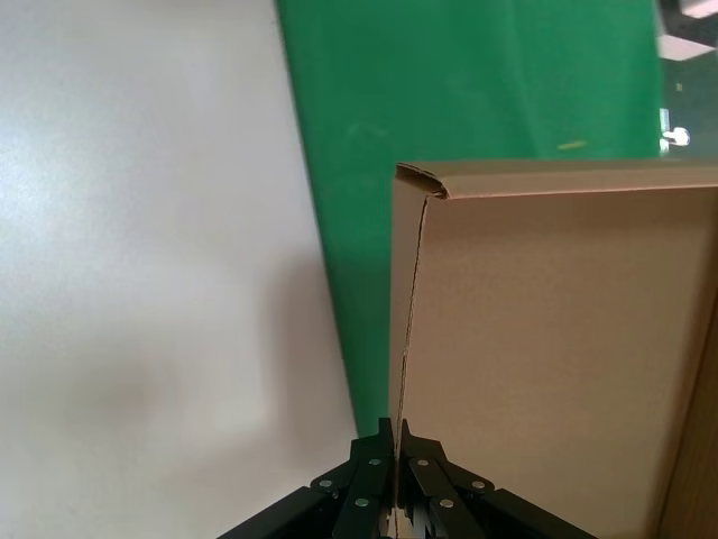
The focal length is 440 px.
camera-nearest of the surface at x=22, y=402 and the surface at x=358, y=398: the surface at x=22, y=402
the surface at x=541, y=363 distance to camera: 8.0 inches
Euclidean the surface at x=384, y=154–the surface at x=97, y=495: 11.0 inches
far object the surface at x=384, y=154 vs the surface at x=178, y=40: the surface at x=384, y=154
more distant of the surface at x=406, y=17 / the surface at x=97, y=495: the surface at x=406, y=17
